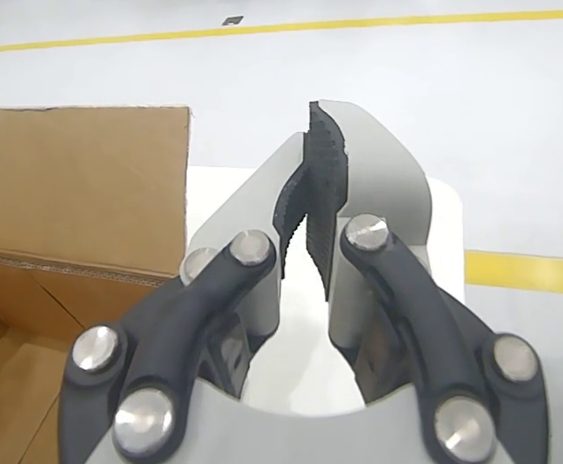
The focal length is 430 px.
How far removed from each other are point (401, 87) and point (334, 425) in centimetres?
171.5

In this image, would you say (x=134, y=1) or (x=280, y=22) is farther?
(x=134, y=1)

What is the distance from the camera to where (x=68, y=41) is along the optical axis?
2644 mm

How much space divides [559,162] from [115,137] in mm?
1326

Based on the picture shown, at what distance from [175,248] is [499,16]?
209.7cm

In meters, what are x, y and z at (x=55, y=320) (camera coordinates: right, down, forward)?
(-0.212, 0.081, 0.433)

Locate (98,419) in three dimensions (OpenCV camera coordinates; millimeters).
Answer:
(-27, 27, 70)

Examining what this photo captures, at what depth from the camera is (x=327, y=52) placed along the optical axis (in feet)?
6.20

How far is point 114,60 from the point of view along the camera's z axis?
7.586ft

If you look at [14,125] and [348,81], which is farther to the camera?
[348,81]

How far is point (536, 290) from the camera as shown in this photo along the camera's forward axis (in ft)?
3.30

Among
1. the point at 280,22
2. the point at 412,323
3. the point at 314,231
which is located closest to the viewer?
the point at 412,323

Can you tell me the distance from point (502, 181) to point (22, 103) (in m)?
2.31

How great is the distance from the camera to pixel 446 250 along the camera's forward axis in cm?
44.9

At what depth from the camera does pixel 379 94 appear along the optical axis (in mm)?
1609

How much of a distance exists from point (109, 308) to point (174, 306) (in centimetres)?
31.3

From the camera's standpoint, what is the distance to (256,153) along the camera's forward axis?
155.1cm

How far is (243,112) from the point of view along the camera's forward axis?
1.73 meters

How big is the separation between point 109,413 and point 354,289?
4.7 cm

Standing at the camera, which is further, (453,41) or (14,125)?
(453,41)

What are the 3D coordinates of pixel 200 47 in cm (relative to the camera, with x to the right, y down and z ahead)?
(-46.2, -98.8, 219.6)

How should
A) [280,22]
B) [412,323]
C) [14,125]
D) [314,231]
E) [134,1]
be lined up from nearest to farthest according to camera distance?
[412,323], [314,231], [14,125], [280,22], [134,1]

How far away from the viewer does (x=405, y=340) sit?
76mm
